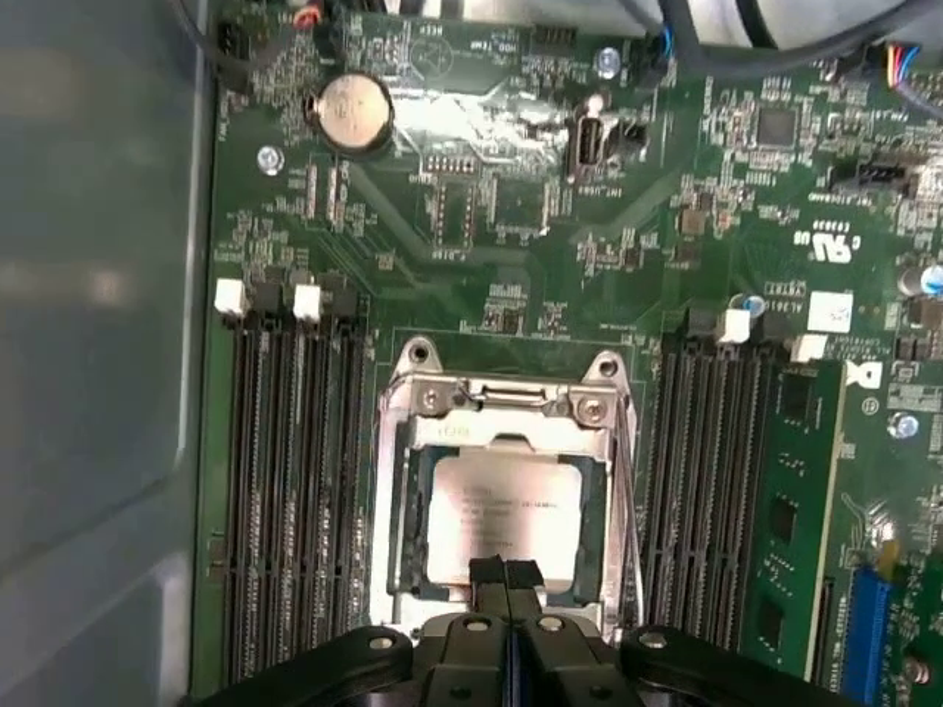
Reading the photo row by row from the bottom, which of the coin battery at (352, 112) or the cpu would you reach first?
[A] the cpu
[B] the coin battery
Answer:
A
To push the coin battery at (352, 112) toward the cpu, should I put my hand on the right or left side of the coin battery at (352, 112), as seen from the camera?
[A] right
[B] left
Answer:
B
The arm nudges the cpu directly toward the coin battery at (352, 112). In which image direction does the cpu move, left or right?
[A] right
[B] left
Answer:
B
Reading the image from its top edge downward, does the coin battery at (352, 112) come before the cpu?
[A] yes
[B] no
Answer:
A
